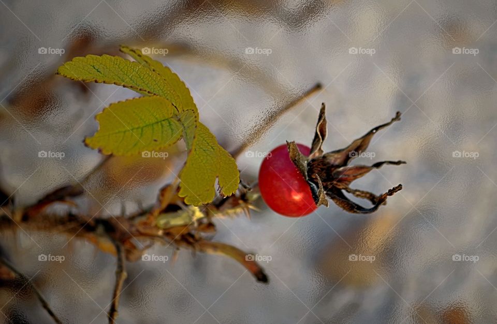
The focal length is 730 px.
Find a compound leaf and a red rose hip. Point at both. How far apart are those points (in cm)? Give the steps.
Compound leaf: at (156, 120), depth ≈ 14.3 cm
Red rose hip: at (285, 183), depth ≈ 17.5 cm
Difference across the image ≈ 3.0 cm
Depth difference = 17.5 − 14.3 = 3.2 cm
Straight-line distance = √(difference across the image² + depth difference²) = √(3.0² + 3.2²) = 4.4 cm
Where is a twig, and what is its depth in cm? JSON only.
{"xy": [271, 121], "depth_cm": 20.1}
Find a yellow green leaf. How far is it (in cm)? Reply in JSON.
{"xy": [119, 75], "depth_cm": 14.9}
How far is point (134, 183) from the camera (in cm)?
19.6
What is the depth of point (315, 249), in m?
0.203
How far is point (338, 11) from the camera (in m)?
0.205
